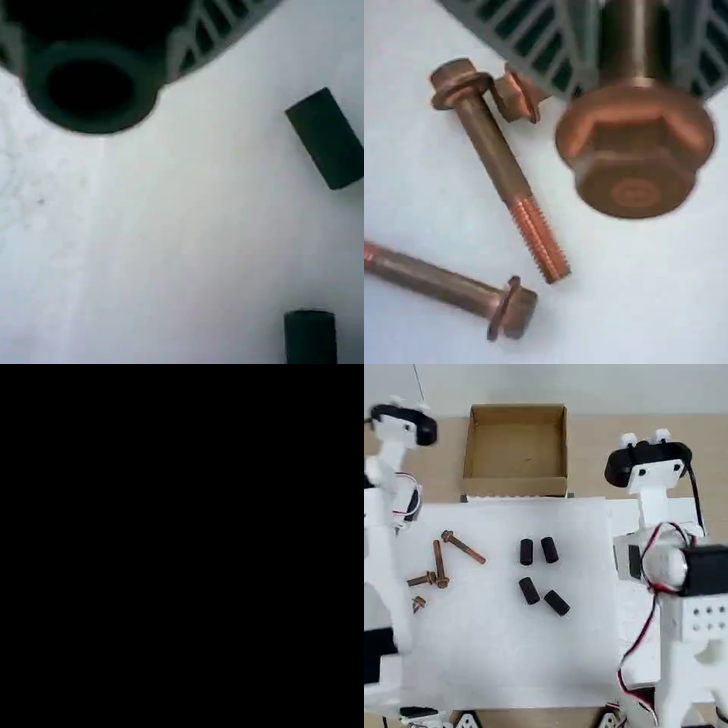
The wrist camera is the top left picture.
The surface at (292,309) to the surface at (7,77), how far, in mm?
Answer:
313 millimeters.
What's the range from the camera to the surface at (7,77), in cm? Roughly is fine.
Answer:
29 centimeters.
